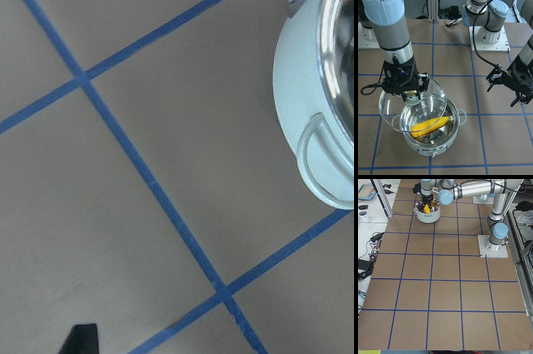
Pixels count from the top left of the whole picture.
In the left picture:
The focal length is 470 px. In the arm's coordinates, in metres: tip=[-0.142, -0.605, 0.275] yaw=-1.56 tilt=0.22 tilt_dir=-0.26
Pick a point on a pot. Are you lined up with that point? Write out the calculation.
Pot: pixel (330, 127)
Going straight down, the gripper lands at: (197, 259)
Error right in the image ~ 0.081 m
Error up in the image ~ 0.097 m
Image right, in the arm's axes = (cos(yaw), sin(yaw)) = (cos(-1.56), sin(-1.56)) = (0.011, -1.000)
Image up, in the arm's axes = (-sin(yaw), cos(yaw)) = (1.000, 0.011)
Move = error right * image right + error up * image up = 0.081 * (0.011, -1.000) + 0.097 * (1.000, 0.011) = (0.098, -0.080) m
Target = tip + move = (-0.142, -0.605) + (0.098, -0.080) = (-0.044, -0.685) m
Length of the move = sqrt(0.098**2 + (-0.080)**2) = 0.127 m
Lined up (within 0.02 m)? 0.127 >= 0.02, so no
